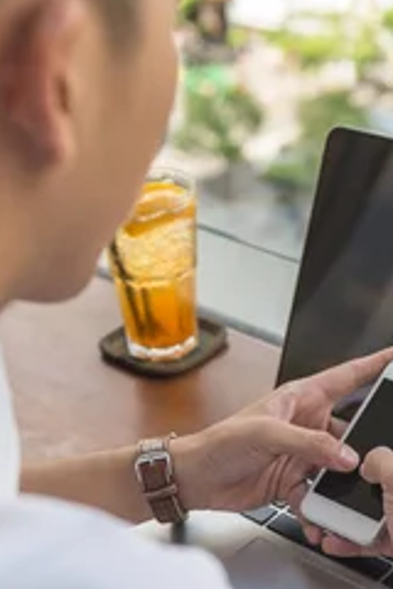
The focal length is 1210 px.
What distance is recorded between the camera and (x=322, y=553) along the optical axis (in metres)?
0.76

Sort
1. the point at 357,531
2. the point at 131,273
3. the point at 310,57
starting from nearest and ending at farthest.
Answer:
the point at 357,531
the point at 131,273
the point at 310,57

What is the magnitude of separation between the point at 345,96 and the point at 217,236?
911 mm

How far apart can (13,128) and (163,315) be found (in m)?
0.58

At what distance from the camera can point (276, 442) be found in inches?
29.8

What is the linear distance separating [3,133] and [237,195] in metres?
1.23

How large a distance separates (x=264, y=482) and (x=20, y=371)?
307 mm

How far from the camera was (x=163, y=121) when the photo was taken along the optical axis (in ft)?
1.63

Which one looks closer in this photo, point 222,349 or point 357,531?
point 357,531

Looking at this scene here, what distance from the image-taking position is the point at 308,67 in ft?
7.39

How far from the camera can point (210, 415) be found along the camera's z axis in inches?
36.7

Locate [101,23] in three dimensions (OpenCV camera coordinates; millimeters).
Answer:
(-31, -91, 428)

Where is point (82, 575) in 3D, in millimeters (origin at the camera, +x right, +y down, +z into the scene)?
(-34, 83, 355)

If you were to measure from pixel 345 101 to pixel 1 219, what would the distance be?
1716 millimetres

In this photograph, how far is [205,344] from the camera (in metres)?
1.02

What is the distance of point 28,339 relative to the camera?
107 centimetres

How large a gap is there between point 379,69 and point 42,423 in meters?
1.49

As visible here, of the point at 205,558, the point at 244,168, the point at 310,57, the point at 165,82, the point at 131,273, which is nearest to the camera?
the point at 205,558

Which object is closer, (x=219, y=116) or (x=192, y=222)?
(x=192, y=222)

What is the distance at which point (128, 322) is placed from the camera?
101 centimetres

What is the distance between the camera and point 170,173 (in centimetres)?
106

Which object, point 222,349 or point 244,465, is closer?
point 244,465

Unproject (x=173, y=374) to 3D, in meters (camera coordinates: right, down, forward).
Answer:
(-0.02, 0.07, 0.99)
